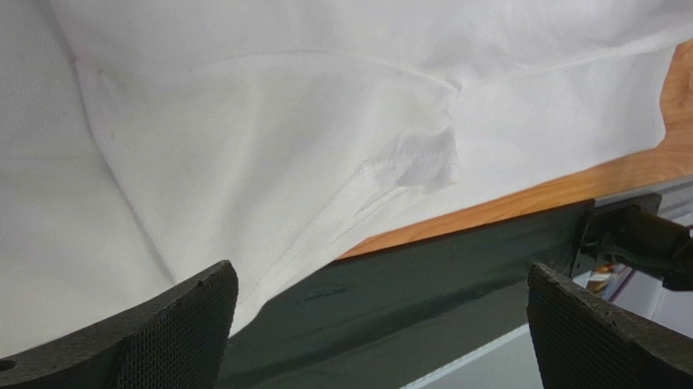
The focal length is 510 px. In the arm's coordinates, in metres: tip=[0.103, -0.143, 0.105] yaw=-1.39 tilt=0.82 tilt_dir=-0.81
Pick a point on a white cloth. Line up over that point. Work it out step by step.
White cloth: at (222, 97)
Spot straight below the gripper: (225, 168)
Offset right in the picture ≈ 0.002 m
Offset up in the picture ≈ 0.030 m
Picture right, in the arm's axes = (cos(yaw), sin(yaw)) = (cos(-1.39), sin(-1.39)) = (0.180, -0.984)
Picture up, in the arm's axes = (-sin(yaw), cos(yaw)) = (0.984, 0.180)
Move = offset right × picture right + offset up × picture up = 0.002 × (0.180, -0.984) + 0.030 × (0.984, 0.180) = (0.030, 0.003) m
Target = tip + move = (0.103, -0.143) + (0.030, 0.003) = (0.133, -0.140) m
Distance to move = √(0.030² + 0.003²) = 0.030 m
Lined up to begin with (within 0.02 m)? 0.030 ≥ 0.02, so no
